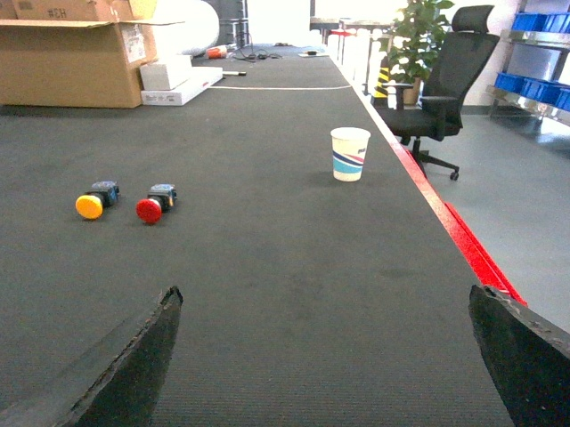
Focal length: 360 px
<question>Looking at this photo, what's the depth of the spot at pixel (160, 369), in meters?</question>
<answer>about 0.089 meters</answer>
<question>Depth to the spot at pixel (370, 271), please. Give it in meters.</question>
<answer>about 0.462 meters</answer>
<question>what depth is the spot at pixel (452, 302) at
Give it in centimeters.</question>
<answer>about 41.7 centimeters</answer>
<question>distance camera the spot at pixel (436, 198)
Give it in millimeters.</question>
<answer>about 643 millimeters</answer>
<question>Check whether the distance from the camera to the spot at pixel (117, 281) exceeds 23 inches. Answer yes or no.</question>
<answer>no</answer>
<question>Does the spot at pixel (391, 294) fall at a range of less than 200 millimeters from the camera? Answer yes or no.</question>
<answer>no</answer>
